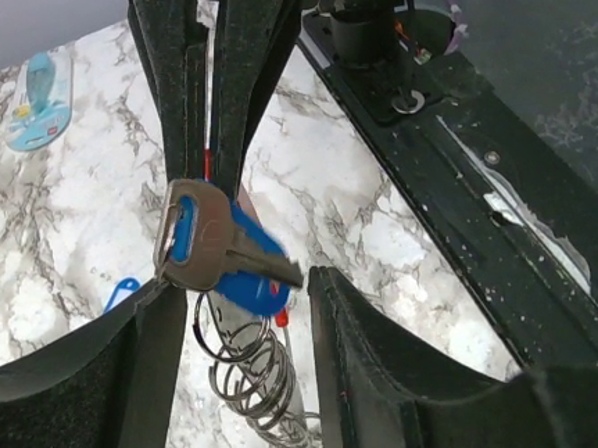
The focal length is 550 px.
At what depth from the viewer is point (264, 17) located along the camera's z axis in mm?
117

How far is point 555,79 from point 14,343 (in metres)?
0.536

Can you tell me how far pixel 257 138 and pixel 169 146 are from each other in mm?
409

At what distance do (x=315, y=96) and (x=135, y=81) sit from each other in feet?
0.725

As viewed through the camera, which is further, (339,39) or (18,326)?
(339,39)

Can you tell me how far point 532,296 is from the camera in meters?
0.400

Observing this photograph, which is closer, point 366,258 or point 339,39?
point 366,258

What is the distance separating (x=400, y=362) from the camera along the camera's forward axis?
0.083 meters

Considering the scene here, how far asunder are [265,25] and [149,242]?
0.393 m

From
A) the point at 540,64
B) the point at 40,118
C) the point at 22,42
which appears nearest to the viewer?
the point at 540,64

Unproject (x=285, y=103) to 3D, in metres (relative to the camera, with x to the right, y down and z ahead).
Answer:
(-0.015, -0.124, 0.555)

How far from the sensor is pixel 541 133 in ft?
1.563

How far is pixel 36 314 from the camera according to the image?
18.22 inches

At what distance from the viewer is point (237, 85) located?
0.405 feet

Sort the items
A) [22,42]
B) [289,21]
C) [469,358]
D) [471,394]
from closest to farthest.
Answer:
[471,394]
[289,21]
[469,358]
[22,42]

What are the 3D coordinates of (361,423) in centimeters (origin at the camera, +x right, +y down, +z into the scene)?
(0.8, 2.5, 7.0)

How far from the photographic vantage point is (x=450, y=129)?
0.496 metres

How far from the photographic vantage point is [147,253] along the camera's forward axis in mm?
479

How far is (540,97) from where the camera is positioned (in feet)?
1.640

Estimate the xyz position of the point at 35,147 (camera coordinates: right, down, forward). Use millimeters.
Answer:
(-291, -84, 585)

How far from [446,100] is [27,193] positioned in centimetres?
42.9

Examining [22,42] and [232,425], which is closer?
[232,425]

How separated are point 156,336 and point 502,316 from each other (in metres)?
0.341
